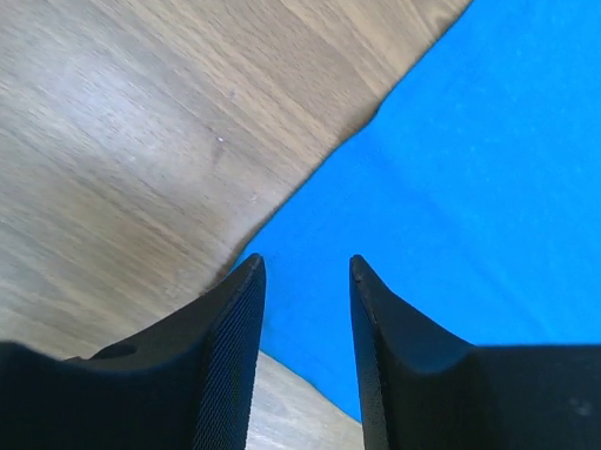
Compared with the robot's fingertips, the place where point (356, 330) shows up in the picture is lower.
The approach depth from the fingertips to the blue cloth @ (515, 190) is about 10.5 cm.
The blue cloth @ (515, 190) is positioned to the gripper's right.
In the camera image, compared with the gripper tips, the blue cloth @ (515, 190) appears higher.
